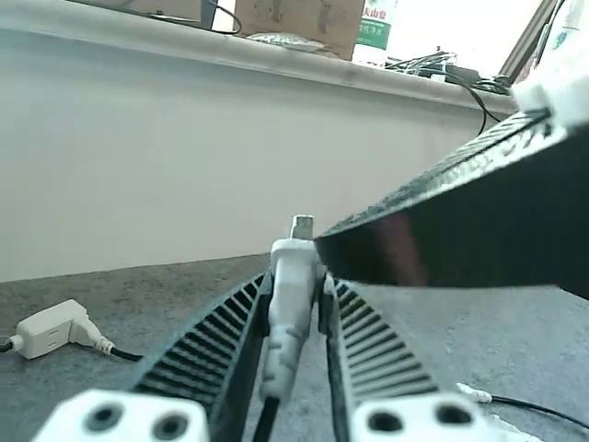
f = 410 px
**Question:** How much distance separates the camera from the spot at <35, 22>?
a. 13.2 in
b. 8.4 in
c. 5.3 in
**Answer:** a.

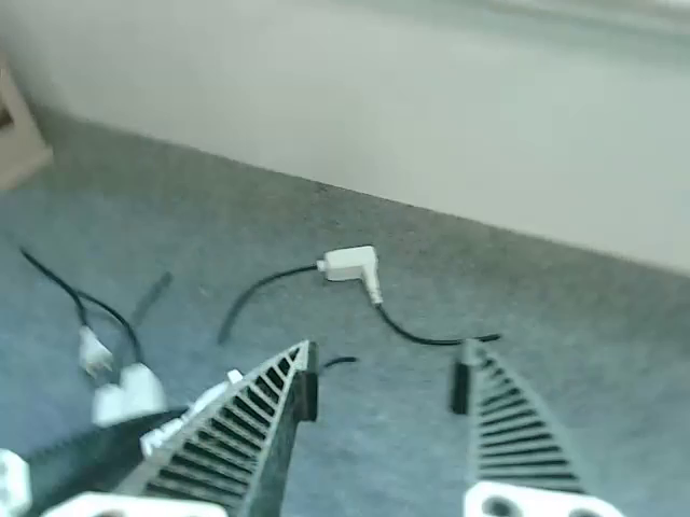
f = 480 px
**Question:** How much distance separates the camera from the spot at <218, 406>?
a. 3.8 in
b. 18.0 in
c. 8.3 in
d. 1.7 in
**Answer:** a.

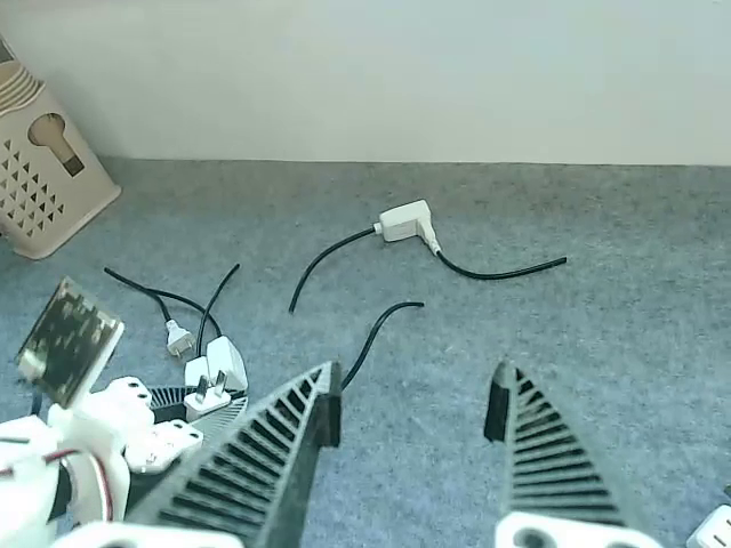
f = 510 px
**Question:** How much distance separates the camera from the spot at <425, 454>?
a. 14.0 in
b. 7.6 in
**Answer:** a.

